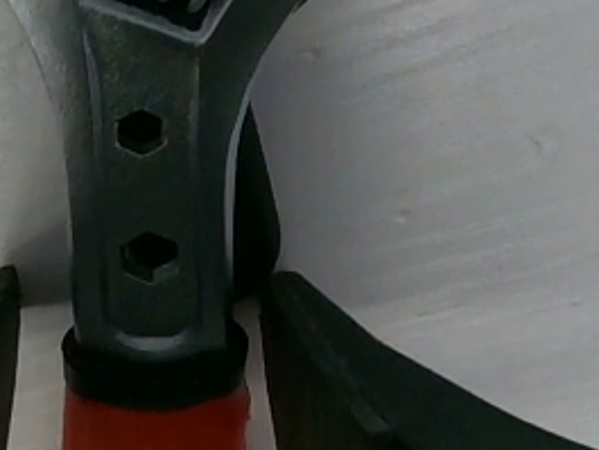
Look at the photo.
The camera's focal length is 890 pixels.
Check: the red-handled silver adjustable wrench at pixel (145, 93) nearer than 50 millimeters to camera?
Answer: No.
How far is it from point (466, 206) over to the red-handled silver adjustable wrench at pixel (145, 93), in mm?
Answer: 59
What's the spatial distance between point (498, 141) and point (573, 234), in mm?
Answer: 22
